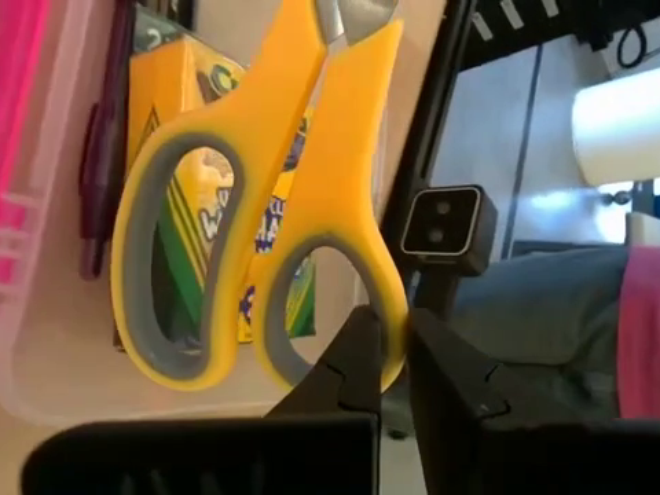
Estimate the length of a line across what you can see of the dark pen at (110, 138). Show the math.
Real span ≈ 1.3 cm
Opposite edges: (87, 135), (125, 140)
Span in pixels = √((125 - 87)² + (140 - 135)²) = 38 px
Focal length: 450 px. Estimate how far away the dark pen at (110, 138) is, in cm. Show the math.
Distance from the camera = focal length · real span / span in pixels = 450 · 1.3 / 38 = 15.4 cm
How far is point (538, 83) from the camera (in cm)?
268.2
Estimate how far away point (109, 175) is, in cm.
14.6
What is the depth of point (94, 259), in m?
0.149
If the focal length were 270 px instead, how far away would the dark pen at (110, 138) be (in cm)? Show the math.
Distance from the camera = focal length · real span / span in pixels = 270 · 1.3 / 38 = 9.2 cm
